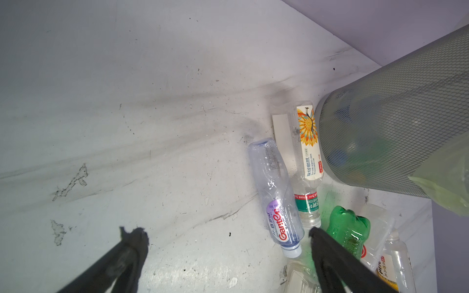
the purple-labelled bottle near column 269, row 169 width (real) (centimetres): 5
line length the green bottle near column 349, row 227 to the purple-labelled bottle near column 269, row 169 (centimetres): 18
